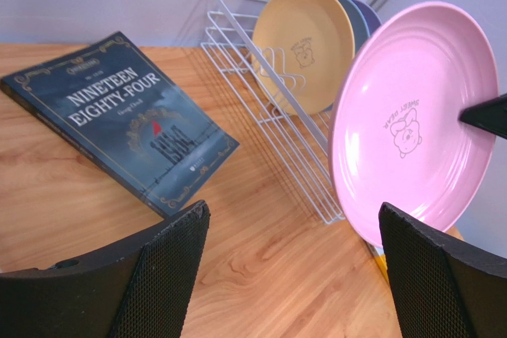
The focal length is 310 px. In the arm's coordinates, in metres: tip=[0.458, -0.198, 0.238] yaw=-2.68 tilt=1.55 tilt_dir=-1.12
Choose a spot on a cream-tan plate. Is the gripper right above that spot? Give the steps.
Cream-tan plate: at (310, 53)
Where the gripper would land: (165, 309)
Error right in the image ≈ 0.093 m
Error up in the image ≈ 0.376 m
Image right, in the arm's axes = (cos(yaw), sin(yaw)) = (cos(-2.68), sin(-2.68)) = (-0.895, -0.445)
Image up, in the arm's axes = (-sin(yaw), cos(yaw)) = (0.445, -0.895)
Move = error right × image right + error up × image up = 0.093 × (-0.895, -0.445) + 0.376 × (0.445, -0.895) = (0.084, -0.378) m
New position = tip + move = (0.458, -0.198) + (0.084, -0.378) = (0.542, -0.576) m
Distance to move = √(0.084² + (-0.378)²) = 0.387 m
Lined up (within 0.02 m)? 0.387 ≥ 0.02, so no
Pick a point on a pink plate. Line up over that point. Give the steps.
Pink plate: at (412, 120)
Where the gripper would land: (165, 309)
Error right in the image ≈ 0.121 m
Error up in the image ≈ 0.132 m
Image right, in the arm's axes = (cos(yaw), sin(yaw)) = (cos(-2.68), sin(-2.68)) = (-0.895, -0.445)
Image up, in the arm's axes = (-sin(yaw), cos(yaw)) = (0.445, -0.895)
Move = error right × image right + error up × image up = 0.121 × (-0.895, -0.445) + 0.132 × (0.445, -0.895) = (-0.050, -0.172) m
New position = tip + move = (0.458, -0.198) + (-0.050, -0.172) = (0.408, -0.370) m
Distance to move = √((-0.050)² + (-0.172)²) = 0.179 m
Lined up already (within 0.02 m)? 0.179 ≥ 0.02, so no
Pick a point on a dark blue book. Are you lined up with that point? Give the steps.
Dark blue book: at (123, 120)
Where the gripper would land: (165, 309)
Error right in the image ≈ -0.104 m
Error up in the image ≈ 0.181 m
Image right, in the arm's axes = (cos(yaw), sin(yaw)) = (cos(-2.68), sin(-2.68)) = (-0.895, -0.445)
Image up, in the arm's axes = (-sin(yaw), cos(yaw)) = (0.445, -0.895)
Move = error right × image right + error up × image up = -0.104 × (-0.895, -0.445) + 0.181 × (0.445, -0.895) = (0.174, -0.116) m
New position = tip + move = (0.458, -0.198) + (0.174, -0.116) = (0.632, -0.314) m
Distance to move = √(0.174² + (-0.116)²) = 0.209 m
Lined up (within 0.02 m)? 0.209 ≥ 0.02, so no
